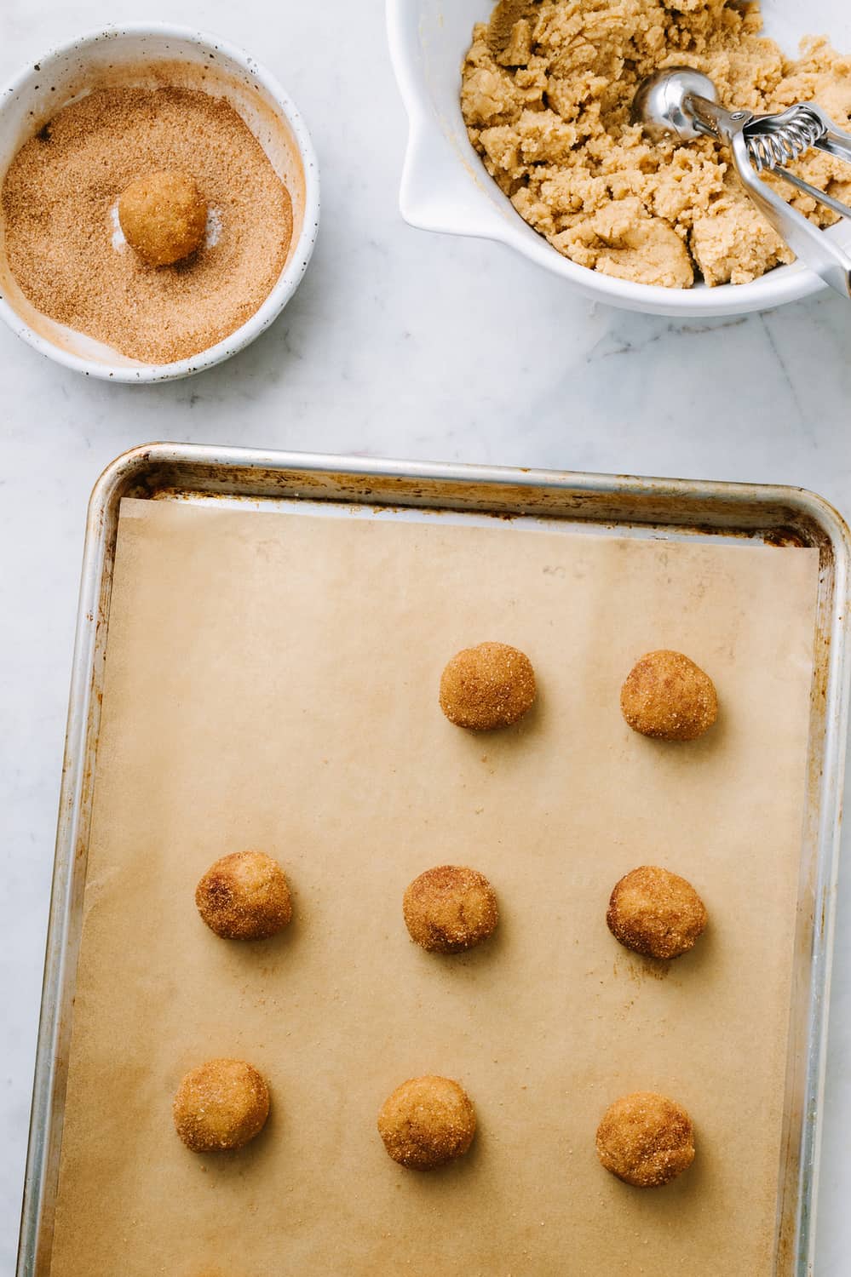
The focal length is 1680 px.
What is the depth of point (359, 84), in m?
0.745
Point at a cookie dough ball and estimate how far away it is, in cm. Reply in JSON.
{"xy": [646, 1139], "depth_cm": 67.9}
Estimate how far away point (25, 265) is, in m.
0.725
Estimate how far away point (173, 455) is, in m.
0.705
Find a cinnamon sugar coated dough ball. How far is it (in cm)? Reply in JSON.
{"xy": [220, 1106], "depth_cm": 67.9}
